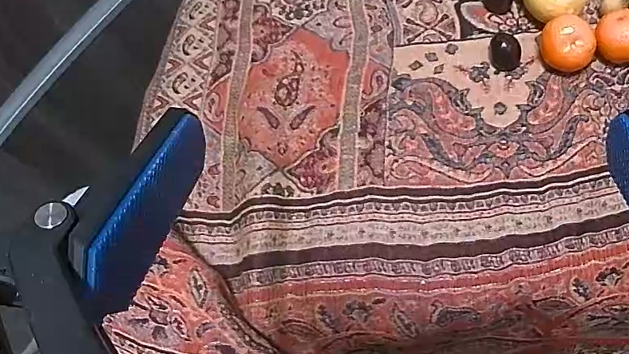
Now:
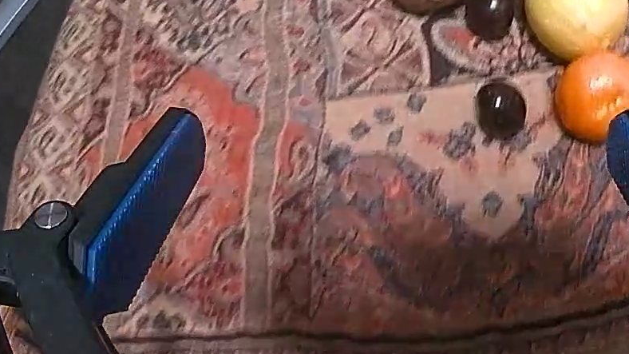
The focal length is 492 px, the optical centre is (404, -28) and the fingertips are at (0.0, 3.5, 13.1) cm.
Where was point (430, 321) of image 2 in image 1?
[462, 179]
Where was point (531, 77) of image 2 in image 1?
[524, 36]
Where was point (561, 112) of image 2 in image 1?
[543, 55]
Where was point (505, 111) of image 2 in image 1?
[508, 53]
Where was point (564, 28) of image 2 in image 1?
[543, 2]
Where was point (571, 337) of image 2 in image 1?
[553, 193]
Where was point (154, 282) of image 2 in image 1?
[273, 163]
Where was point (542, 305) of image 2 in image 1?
[533, 172]
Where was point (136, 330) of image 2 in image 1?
[261, 194]
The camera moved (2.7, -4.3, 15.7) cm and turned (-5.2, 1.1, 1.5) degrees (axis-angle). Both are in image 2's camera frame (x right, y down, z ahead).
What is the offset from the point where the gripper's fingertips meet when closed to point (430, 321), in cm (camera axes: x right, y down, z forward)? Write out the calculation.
Same point in image 1: (462, 179)
Lens distortion: too large to triangulate
Estimated depth ~ 18.4 cm
Right of the camera ~ 1.2 cm
Down from the camera ~ 16.0 cm
From the fingertips = (right, down, depth) - fingertips = (1.2, 16.0, 18.4) - (0.0, 3.5, 13.1) = (1.2, 12.5, 5.3) cm
If I closed now, would that point be between the fingertips? no
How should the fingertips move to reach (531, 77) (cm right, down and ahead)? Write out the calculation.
Same point in image 1: (524, 36)
Lens distortion: small
With the camera's turn undone = (524, 36) rotated by (5.2, -1.1, -1.5) degrees = (514, -12)
Shift in y = -12 - 77 = -89 px
Pixels from centre = -12 - (-28) = 16 px
Depth = (focal length * move down - pixels from centre * move ahead) / shift = (492 * (-4.3) - 16 * 15.7) / (-89) = (-2115.6 - 251.2) / (-89) = -2366.8 / (-89) = 26.6 cm
Right of the camera ~ 7.1 cm
Down from the camera ~ 5.9 cm
From the fingertips = (right, down, depth) - fingertips = (7.1, 5.9, 26.6) - (0.0, 3.5, 13.1) = (7.1, 2.4, 13.5) cm
If I closed now, would that point be between the fingertips? no
